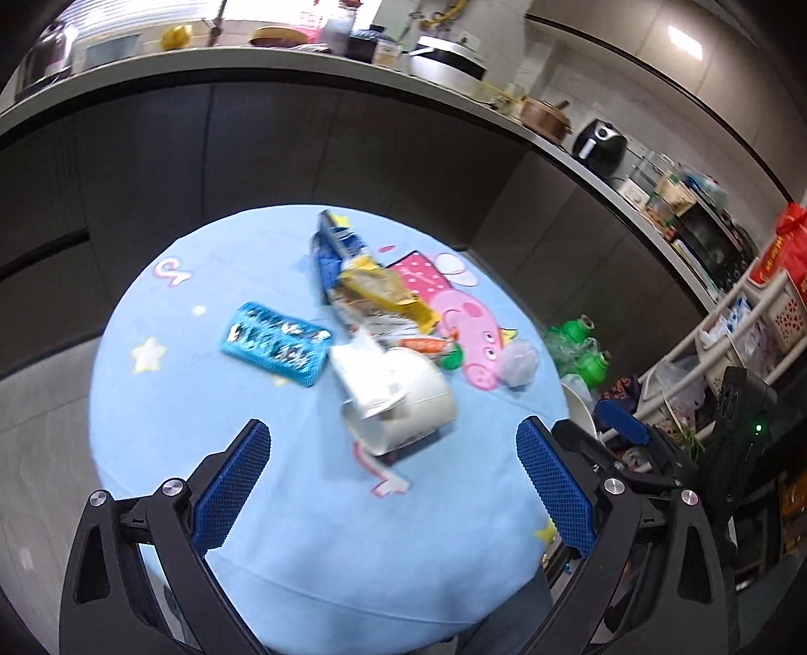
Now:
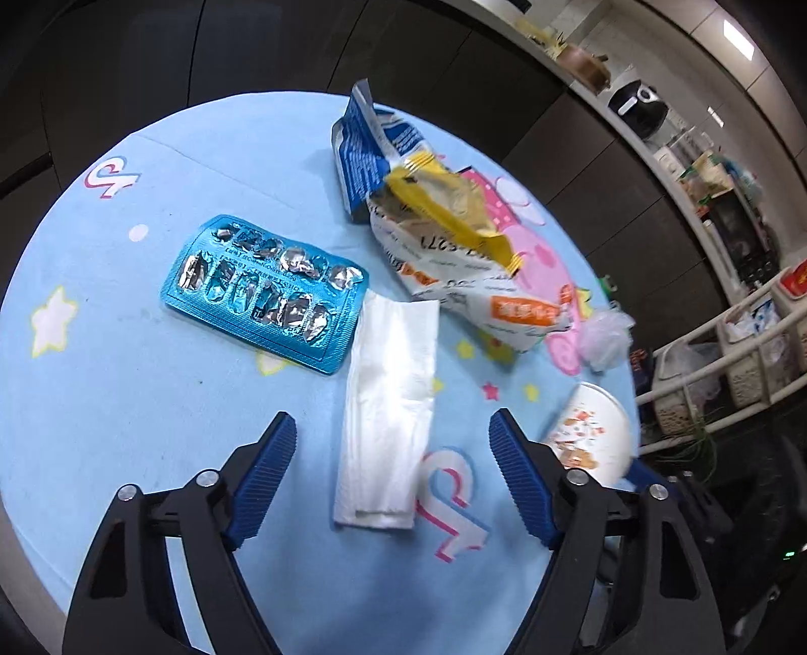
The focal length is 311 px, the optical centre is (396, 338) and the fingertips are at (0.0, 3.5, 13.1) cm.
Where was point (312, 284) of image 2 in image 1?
[300, 340]
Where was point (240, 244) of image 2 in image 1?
[261, 319]
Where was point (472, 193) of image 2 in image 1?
[397, 277]
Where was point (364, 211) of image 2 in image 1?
[330, 297]
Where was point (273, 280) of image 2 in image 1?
[280, 338]
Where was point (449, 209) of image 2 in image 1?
[378, 292]
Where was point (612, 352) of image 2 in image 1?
[521, 371]
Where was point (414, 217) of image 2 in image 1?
[360, 298]
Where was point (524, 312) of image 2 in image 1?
[421, 346]
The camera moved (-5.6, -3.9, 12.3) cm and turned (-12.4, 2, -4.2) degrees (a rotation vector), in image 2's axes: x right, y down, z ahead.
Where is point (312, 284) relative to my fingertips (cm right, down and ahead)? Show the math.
Match in image 1: (300, 340)
Lens distortion: too large to triangulate
Depth by eye ≈ 15.0 cm
Right of the camera ≈ -4.2 cm
Down from the camera ≈ -2.7 cm
From the fingertips = (right, down, depth) - fingertips = (-4.2, -2.7, 15.0) - (0.0, 3.5, 13.1) = (-4.2, -6.2, 1.9) cm
Would the fingertips close on that exact spot? no
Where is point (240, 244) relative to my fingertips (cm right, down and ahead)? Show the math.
Match in image 1: (261, 319)
Lens distortion: too large to triangulate
Depth by eye ≈ 14.0 cm
Right of the camera ≈ -8.0 cm
Down from the camera ≈ -4.9 cm
From the fingertips = (right, down, depth) - fingertips = (-8.0, -4.9, 14.0) - (0.0, 3.5, 13.1) = (-8.0, -8.4, 0.9) cm
Would the fingertips close on that exact spot? no
